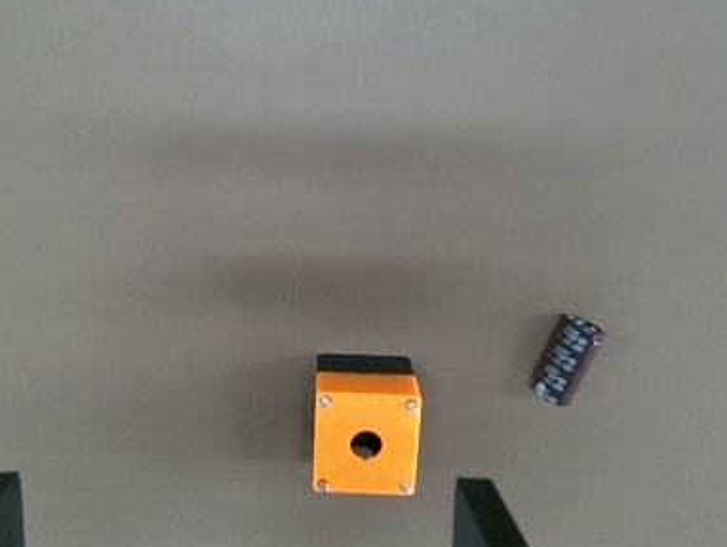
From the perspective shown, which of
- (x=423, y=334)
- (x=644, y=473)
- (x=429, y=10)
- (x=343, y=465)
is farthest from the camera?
(x=644, y=473)

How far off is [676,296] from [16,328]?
0.495 meters

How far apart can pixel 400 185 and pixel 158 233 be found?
178 mm

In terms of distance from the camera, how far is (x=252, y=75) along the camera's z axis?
1.619ft

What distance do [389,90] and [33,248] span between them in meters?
0.283

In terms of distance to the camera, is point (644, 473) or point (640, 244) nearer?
point (640, 244)

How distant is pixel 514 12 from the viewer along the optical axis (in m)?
0.491

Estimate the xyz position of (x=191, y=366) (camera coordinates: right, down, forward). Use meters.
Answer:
(-0.133, 0.071, 0.561)

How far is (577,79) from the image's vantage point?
508mm

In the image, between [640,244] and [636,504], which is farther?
[636,504]

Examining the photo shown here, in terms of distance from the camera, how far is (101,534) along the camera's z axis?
606mm

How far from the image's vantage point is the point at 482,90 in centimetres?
50.6

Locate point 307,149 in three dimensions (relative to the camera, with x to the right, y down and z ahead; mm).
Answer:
(-40, -87, 512)

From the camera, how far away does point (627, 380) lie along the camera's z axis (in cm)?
58.5

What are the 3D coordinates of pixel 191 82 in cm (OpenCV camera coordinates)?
(-11.9, -13.1, 49.2)

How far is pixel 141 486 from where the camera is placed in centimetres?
59.3

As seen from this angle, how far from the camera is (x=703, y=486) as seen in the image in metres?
0.619

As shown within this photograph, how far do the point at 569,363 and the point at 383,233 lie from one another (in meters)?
0.163

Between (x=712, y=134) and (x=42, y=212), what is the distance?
47.7 centimetres

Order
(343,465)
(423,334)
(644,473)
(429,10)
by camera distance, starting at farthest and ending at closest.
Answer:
1. (644,473)
2. (423,334)
3. (343,465)
4. (429,10)

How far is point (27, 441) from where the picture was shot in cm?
57.4

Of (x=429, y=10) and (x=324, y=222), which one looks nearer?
(x=429, y=10)

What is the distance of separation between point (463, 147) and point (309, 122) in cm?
10.9
